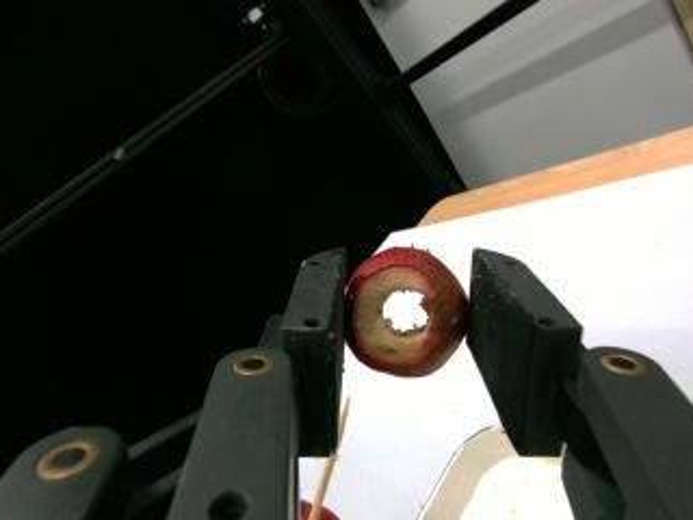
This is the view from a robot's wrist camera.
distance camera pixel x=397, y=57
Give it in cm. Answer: 171.1 centimetres
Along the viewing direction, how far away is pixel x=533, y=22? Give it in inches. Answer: 54.6 inches
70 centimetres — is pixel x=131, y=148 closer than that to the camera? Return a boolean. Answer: false
